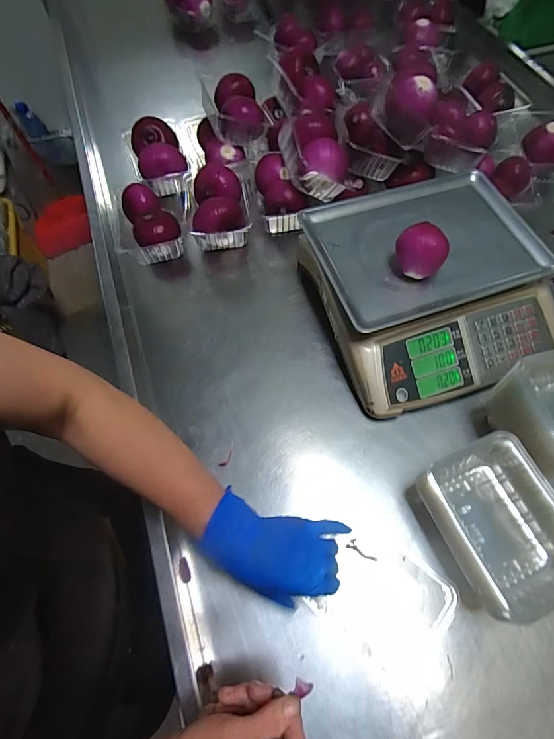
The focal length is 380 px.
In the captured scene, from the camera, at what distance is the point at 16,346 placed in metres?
0.337

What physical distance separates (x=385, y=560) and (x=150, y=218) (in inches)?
27.35

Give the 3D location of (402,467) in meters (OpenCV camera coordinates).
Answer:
(0.183, 0.144, 0.535)

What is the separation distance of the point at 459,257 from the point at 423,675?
573 mm

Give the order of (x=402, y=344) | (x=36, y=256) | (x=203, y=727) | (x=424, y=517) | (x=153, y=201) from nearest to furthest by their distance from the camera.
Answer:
(x=203, y=727), (x=424, y=517), (x=402, y=344), (x=153, y=201), (x=36, y=256)

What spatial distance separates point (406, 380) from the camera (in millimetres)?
555

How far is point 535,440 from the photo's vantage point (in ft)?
1.460

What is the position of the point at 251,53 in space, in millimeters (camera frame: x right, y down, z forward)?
(-80, -1085, 1402)

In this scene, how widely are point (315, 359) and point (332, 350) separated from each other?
0.111ft

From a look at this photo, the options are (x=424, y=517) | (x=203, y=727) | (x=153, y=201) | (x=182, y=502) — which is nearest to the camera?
(x=203, y=727)

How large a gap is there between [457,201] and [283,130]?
0.368 metres

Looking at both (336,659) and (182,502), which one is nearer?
(182,502)

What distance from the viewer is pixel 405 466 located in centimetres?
53.7

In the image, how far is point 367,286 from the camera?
1.866 ft

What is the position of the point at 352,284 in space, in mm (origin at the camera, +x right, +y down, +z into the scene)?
(114, -124, 573)

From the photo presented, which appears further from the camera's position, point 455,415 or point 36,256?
point 36,256

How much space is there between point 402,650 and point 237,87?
3.514 ft

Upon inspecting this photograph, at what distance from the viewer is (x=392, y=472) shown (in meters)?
0.531

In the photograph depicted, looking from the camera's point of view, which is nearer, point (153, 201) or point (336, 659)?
point (336, 659)

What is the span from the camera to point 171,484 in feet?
1.265

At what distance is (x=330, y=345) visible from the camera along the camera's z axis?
64.6 cm

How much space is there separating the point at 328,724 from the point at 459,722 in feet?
0.479

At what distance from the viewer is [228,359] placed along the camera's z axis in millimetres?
646
